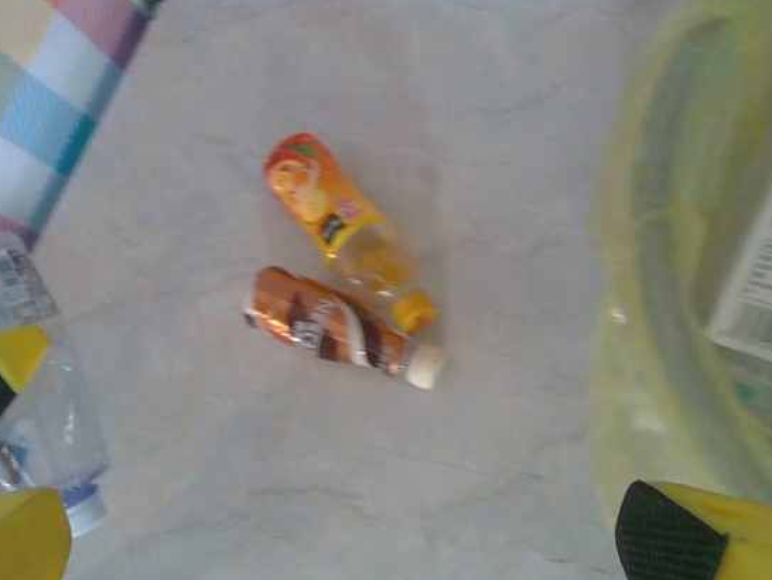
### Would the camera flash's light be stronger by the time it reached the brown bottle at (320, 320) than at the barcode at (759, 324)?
No

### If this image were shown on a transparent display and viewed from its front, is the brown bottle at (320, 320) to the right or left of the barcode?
Left

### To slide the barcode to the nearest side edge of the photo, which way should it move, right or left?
Right

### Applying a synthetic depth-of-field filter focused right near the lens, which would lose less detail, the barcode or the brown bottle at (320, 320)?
The barcode

